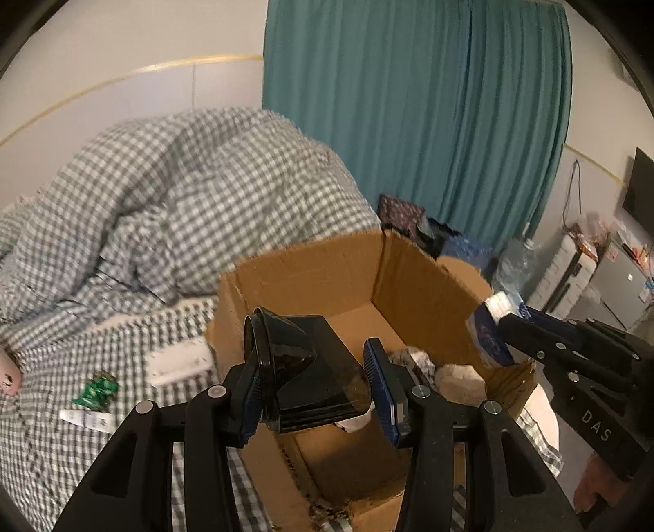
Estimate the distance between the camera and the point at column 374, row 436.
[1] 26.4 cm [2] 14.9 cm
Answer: [1] 26.4 cm
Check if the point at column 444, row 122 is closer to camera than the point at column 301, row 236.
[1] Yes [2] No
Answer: [2] No
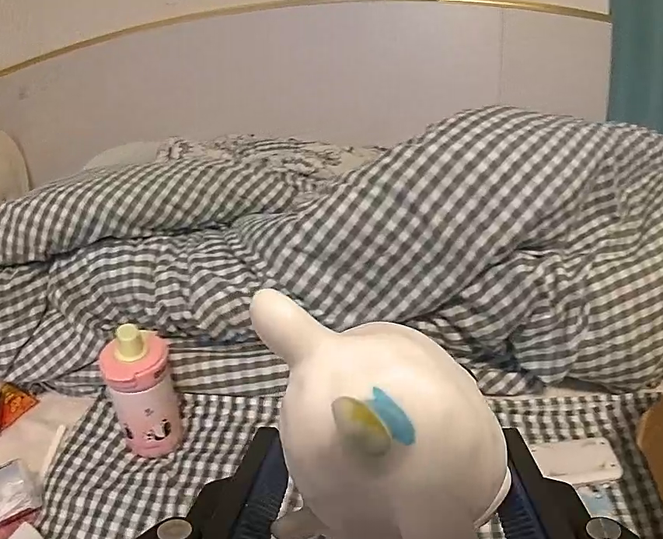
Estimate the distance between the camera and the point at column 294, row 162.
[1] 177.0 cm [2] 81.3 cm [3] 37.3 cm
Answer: [2] 81.3 cm
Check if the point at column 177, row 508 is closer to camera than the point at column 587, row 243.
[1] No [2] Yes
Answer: [2] Yes
